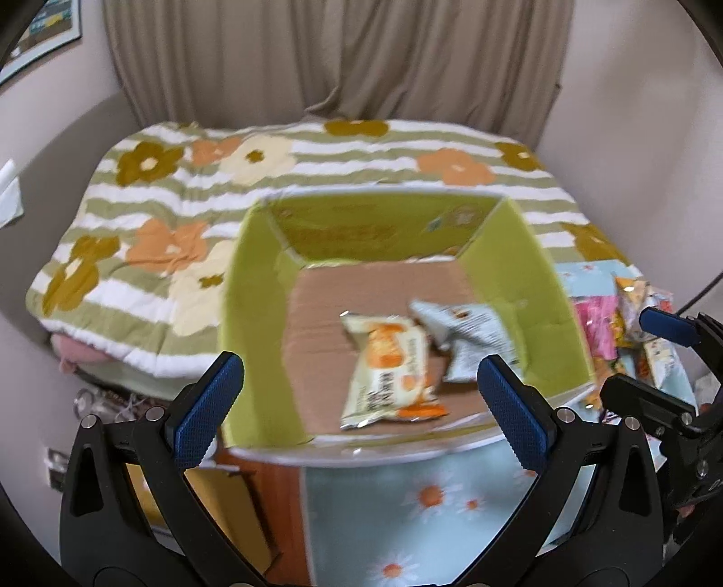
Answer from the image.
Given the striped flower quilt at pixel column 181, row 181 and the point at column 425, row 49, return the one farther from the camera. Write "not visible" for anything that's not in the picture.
The point at column 425, row 49 sits farther back.
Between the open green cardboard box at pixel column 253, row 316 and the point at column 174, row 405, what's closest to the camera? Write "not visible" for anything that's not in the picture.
The point at column 174, row 405.
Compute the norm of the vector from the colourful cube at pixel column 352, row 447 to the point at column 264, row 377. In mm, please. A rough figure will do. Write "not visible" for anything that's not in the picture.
not visible
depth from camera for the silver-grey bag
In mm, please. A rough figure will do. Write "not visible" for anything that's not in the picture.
It's roughly 256 mm from the lens.
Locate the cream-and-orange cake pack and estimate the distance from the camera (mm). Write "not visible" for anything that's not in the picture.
column 389, row 375, 252 mm
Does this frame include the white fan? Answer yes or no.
No
